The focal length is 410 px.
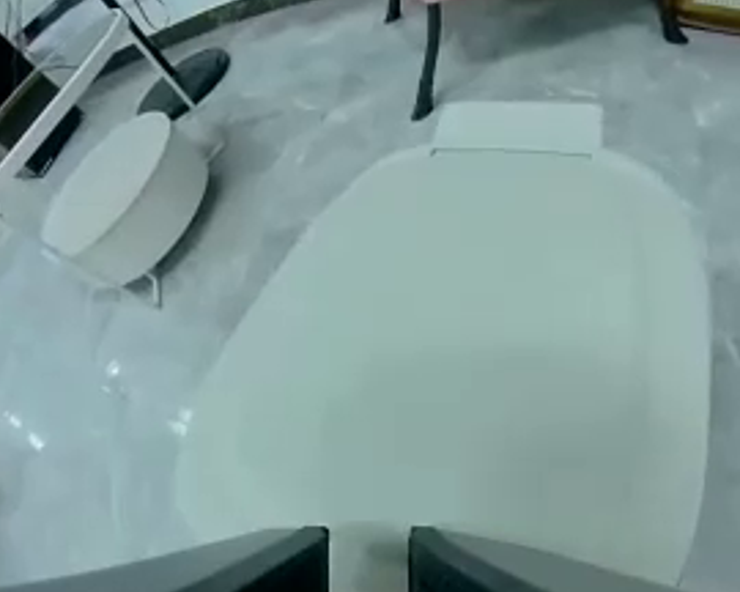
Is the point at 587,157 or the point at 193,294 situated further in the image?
the point at 193,294

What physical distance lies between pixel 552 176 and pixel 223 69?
1511 mm

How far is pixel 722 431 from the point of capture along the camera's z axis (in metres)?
0.421

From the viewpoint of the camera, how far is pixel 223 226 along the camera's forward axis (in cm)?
93.9

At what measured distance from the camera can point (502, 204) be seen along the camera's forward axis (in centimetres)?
19.4

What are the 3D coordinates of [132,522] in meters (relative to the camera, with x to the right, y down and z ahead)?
(-0.462, 0.430, 0.664)

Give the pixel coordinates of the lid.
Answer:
(481, 330)

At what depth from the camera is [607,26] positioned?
2.705 feet

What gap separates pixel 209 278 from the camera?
2.869ft

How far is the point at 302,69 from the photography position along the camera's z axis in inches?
45.40

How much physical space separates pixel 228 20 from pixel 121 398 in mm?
1591

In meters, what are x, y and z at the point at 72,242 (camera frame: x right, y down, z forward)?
(-0.662, -0.129, 0.808)

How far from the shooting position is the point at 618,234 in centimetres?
17.2

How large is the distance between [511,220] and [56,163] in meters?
2.277

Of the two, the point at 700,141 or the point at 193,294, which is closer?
the point at 700,141

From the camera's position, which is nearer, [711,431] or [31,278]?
[711,431]

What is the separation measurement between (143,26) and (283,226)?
64.16 inches

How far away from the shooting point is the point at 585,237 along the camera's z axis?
17.3cm
